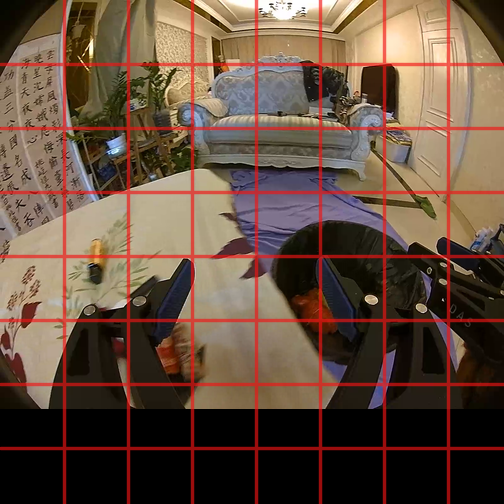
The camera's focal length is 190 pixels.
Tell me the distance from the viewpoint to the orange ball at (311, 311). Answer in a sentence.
From the lens, the orange ball at (311, 311) is about 0.317 m away.
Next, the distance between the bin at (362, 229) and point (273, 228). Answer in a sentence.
The distance from the bin at (362, 229) to point (273, 228) is 0.818 m.
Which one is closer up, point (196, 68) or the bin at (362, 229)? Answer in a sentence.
From the camera's viewpoint, the closer of point (196, 68) and the bin at (362, 229) is the bin at (362, 229).
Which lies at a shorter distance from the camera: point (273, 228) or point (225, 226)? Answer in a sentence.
Measured from the camera, the closer of point (273, 228) and point (225, 226) is point (225, 226).
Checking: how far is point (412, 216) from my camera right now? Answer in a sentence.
Seen from the camera, point (412, 216) lies at a depth of 1.182 m.
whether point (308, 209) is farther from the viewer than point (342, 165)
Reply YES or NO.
NO
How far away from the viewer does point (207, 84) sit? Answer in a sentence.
Point (207, 84) has a depth from the camera of 3.590 m.
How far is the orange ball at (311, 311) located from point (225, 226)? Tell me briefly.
Straight-line distance, the orange ball at (311, 311) to point (225, 226): 0.229 m.
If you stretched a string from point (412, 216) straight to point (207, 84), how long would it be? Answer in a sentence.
The segment joining point (412, 216) and point (207, 84) has a length of 4.462 m.
